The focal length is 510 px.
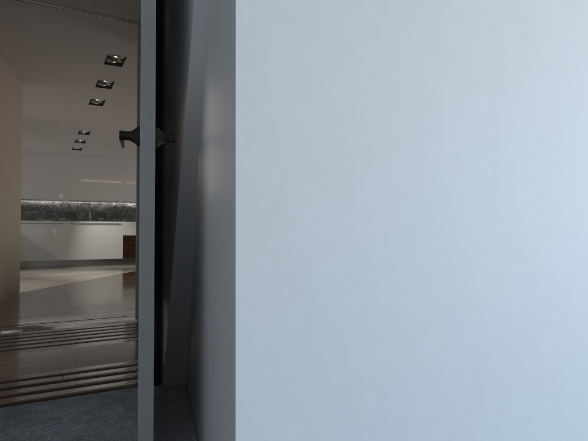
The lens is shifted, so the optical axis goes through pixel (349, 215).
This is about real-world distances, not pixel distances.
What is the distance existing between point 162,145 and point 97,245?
33.8 feet

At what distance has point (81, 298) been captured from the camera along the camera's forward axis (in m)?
5.47

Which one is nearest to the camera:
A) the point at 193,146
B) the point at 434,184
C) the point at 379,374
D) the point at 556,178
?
the point at 379,374

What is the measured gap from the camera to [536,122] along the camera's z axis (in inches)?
47.2

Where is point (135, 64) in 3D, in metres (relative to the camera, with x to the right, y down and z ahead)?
(-2.27, -1.61, 5.38)

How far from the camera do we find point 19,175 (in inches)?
234

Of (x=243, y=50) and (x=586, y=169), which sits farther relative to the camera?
(x=586, y=169)

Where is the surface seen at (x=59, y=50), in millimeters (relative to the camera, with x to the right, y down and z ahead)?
(-2849, -1624, 4964)

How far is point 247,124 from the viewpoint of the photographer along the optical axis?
934 mm

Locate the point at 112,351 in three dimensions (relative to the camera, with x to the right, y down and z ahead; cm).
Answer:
(-138, 79, 295)

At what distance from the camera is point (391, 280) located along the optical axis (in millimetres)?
1036

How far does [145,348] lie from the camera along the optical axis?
140 cm

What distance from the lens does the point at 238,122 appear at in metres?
0.93

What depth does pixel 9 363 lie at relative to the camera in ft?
8.77

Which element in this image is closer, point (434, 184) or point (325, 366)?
point (325, 366)

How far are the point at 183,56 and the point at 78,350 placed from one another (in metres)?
2.13

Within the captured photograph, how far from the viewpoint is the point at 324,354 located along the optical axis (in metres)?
0.97

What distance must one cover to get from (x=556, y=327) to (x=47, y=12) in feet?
15.0

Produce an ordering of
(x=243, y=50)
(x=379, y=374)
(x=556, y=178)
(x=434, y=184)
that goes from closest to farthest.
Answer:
(x=243, y=50) < (x=379, y=374) < (x=434, y=184) < (x=556, y=178)

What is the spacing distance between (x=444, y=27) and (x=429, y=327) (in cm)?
65

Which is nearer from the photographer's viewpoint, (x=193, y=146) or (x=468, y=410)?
(x=468, y=410)

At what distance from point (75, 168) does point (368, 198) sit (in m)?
12.3

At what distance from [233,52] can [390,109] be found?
1.08 ft
